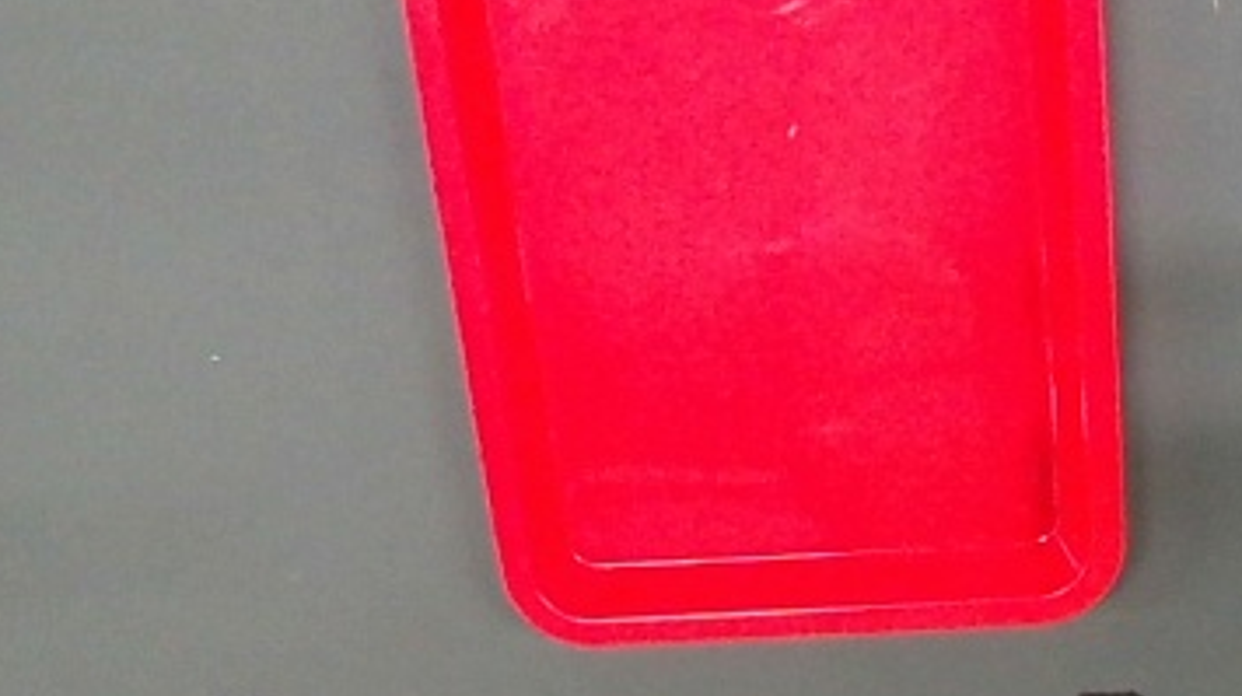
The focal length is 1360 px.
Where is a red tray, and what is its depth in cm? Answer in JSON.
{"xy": [764, 92], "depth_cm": 54.8}
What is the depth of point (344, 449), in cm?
61.0
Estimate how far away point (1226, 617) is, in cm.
59.1
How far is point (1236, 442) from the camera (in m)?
0.570
